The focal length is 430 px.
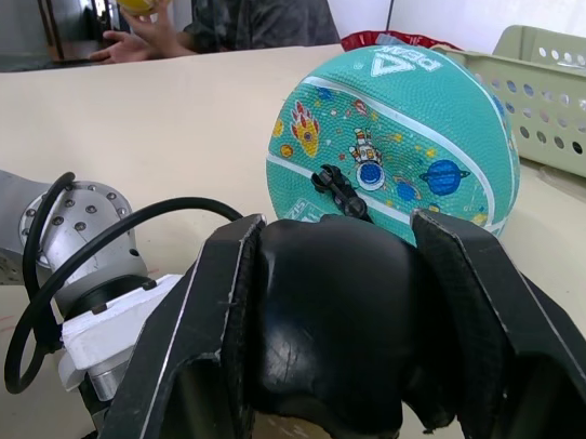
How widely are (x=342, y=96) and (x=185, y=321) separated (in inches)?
8.70

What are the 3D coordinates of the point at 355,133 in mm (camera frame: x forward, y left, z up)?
(255, -38, 53)

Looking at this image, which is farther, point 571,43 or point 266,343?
point 571,43

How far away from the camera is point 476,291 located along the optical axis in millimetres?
64

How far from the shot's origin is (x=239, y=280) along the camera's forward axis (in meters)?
0.068

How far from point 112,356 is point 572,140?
1.618ft

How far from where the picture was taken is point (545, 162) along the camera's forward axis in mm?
475

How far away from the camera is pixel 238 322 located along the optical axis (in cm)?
6.5

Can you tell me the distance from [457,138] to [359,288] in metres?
0.191

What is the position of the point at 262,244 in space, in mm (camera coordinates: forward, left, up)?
(82, 6, -5)

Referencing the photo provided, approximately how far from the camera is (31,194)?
0.242m

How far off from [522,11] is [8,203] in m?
0.877

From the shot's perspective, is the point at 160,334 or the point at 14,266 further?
the point at 14,266

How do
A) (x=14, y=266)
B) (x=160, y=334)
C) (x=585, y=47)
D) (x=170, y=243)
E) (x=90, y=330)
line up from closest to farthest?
(x=160, y=334)
(x=90, y=330)
(x=14, y=266)
(x=170, y=243)
(x=585, y=47)

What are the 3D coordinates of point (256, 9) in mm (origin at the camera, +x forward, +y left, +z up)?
(1041, 93, 537)

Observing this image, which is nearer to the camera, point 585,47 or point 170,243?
point 170,243

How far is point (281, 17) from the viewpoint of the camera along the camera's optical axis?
1022 millimetres

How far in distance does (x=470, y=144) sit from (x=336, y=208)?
8.9 centimetres

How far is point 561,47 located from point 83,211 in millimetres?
713

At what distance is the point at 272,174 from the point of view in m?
0.304

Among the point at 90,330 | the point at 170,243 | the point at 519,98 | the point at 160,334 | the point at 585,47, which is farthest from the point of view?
the point at 585,47

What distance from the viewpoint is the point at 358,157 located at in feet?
0.839

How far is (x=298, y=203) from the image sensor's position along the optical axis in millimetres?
292
